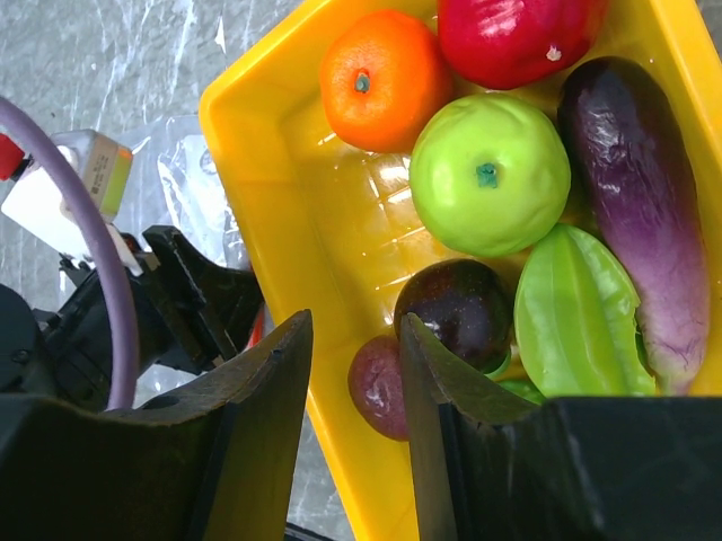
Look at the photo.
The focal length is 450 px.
How far into the scene is the spot at pixel (95, 173), counting from the camera?
[A] 12.6in
[B] 18.6in
[C] 8.5in
-> C
How far into the scene is the spot at pixel (495, 200), counting from the camera?
[A] 32.8in
[B] 7.5in
[C] 15.6in
-> B
How far into the scene is the spot at pixel (452, 289), counting from the camera?
[A] 8.9in
[B] 2.3in
[C] 4.5in
[D] 1.2in
-> A
How far into the scene is the spot at pixel (190, 19), counting from the camera?
[A] 14.2in
[B] 35.2in
[C] 55.5in
[D] 22.3in
-> A
How far into the scene is the spot at pixel (416, 114), counting from the camera?
[A] 18.1in
[B] 36.4in
[C] 9.0in
-> C
